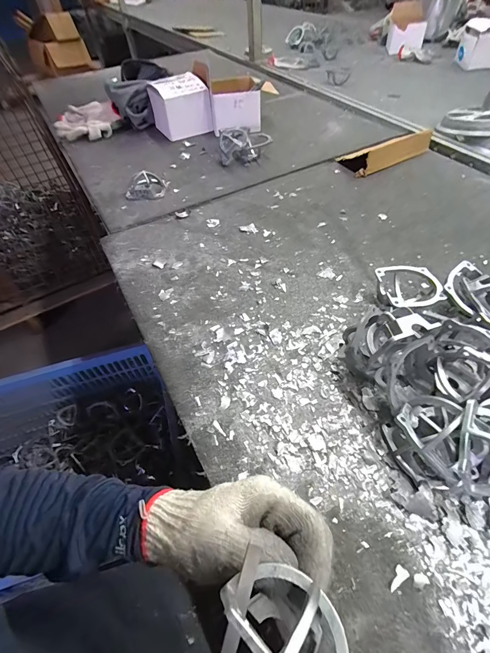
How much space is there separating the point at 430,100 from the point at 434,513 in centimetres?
132.8

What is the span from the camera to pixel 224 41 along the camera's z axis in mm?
1846

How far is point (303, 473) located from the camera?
34.6cm

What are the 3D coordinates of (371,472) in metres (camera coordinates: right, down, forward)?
(0.135, 0.155, 0.342)

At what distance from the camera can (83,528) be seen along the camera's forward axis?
0.284m

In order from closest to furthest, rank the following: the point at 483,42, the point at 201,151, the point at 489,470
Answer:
the point at 489,470
the point at 201,151
the point at 483,42

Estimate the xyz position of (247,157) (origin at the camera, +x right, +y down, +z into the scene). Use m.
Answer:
(0.007, -0.431, 0.816)

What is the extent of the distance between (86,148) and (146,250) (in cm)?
59.1

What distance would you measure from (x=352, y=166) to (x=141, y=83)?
662mm

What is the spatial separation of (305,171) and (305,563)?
0.788 meters

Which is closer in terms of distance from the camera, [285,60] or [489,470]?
[489,470]

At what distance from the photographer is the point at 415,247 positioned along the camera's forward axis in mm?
578

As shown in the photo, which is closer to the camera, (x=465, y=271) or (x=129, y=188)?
(x=465, y=271)

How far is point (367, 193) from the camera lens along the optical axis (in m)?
0.711

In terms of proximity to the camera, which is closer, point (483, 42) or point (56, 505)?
point (56, 505)

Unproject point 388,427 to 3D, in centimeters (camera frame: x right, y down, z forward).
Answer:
(16.4, 11.6, 36.7)

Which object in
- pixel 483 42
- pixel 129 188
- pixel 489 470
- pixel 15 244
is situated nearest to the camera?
pixel 489 470

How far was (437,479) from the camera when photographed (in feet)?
1.089

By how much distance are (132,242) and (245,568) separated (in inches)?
22.71

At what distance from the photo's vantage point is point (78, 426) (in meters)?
0.961

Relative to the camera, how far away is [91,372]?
0.942 m

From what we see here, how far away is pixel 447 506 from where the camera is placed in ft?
1.044

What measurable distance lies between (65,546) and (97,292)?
141.2cm
